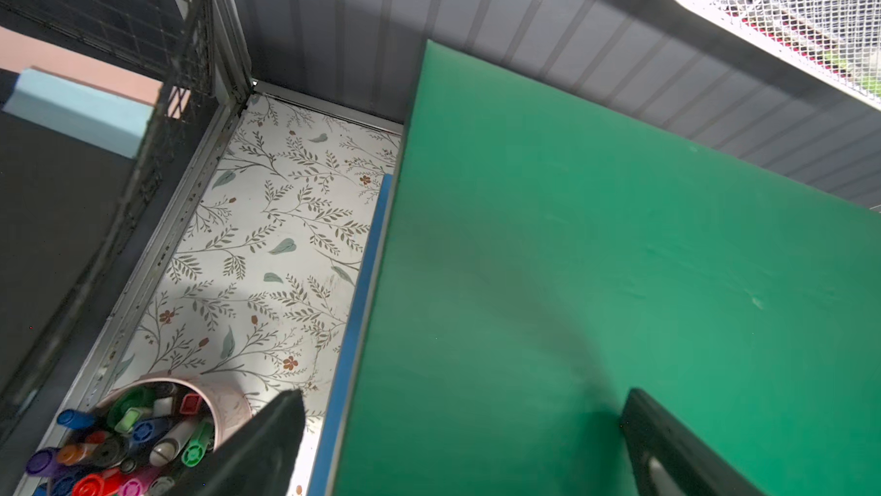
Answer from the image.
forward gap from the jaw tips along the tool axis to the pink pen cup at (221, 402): 0.123 m.
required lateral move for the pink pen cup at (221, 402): Left.
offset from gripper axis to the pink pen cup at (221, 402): 0.204 m to the left and 0.170 m down.
